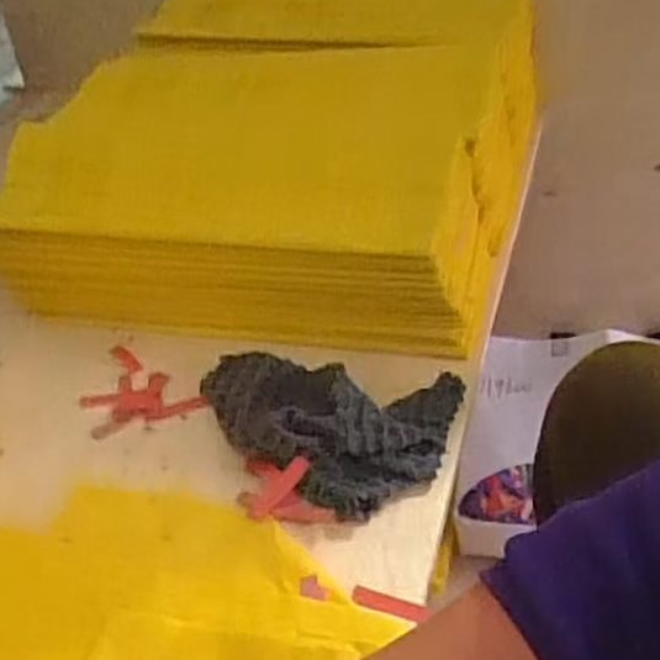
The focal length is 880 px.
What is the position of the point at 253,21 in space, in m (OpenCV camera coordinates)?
(-0.082, -0.331, 0.953)

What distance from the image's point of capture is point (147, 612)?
474 millimetres

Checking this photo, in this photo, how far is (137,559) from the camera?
522 millimetres

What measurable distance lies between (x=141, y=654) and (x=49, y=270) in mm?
341

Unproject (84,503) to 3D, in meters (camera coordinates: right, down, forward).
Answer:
(-0.158, 0.112, 0.564)

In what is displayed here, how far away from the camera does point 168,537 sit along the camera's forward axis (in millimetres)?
543

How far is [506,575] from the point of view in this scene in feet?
1.189

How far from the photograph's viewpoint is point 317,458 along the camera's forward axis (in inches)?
21.76

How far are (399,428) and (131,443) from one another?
7.50 inches

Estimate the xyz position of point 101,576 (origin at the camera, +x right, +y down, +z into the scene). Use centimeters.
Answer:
(-13.2, 14.3, 50.5)

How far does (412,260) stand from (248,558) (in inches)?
8.75

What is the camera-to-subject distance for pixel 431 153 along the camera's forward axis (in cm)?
84.8

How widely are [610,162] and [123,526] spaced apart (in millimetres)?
682

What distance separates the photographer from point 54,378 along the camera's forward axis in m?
0.680

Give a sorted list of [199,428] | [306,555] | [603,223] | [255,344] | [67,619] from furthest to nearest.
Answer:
[603,223] → [255,344] → [199,428] → [306,555] → [67,619]

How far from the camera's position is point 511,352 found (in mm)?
1060

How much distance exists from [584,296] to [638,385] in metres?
0.481

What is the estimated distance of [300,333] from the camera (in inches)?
26.27

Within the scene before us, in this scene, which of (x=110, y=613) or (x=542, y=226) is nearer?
(x=110, y=613)

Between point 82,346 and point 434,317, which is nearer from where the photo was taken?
point 434,317

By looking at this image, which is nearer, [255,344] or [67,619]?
[67,619]

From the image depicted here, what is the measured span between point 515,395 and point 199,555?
57.7 cm

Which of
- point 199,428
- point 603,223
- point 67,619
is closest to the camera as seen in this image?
point 67,619
